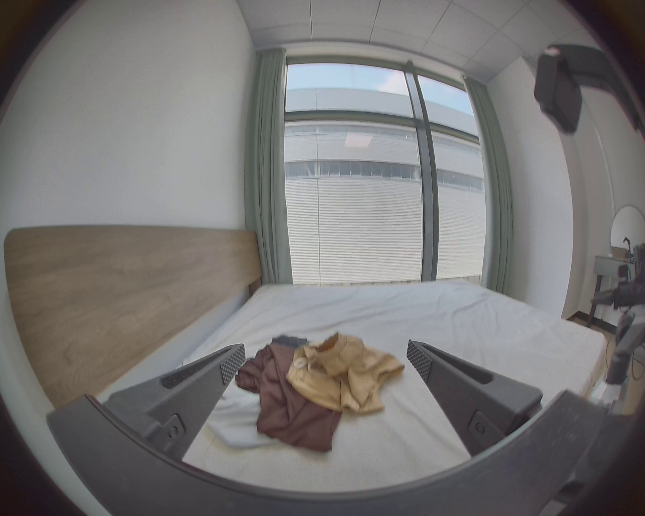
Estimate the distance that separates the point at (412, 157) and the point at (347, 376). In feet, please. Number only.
6.4
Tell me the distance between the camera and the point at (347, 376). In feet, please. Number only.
1.4
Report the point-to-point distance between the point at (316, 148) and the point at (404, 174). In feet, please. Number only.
3.0
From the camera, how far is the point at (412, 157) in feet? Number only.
5.0
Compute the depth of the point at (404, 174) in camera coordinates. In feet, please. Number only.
5.1
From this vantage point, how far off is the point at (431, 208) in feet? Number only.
4.8
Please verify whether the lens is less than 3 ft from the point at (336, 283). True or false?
false
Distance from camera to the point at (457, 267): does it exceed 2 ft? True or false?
true
